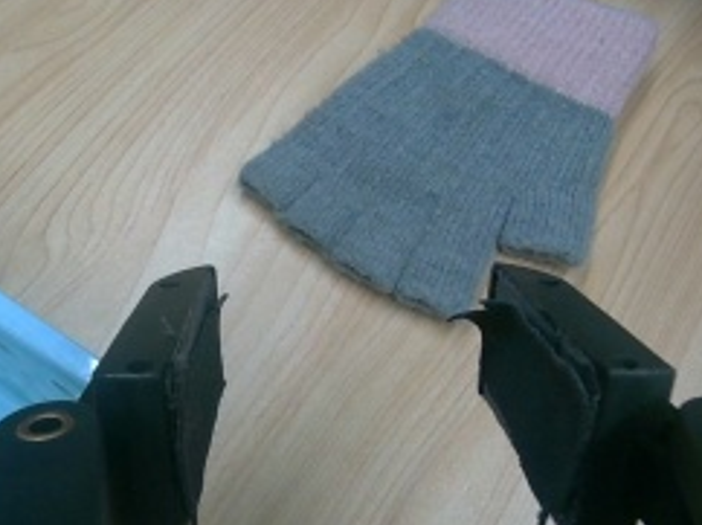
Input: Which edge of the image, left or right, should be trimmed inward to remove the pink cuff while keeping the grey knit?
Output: right
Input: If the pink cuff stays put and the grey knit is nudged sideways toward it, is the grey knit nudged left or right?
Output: right
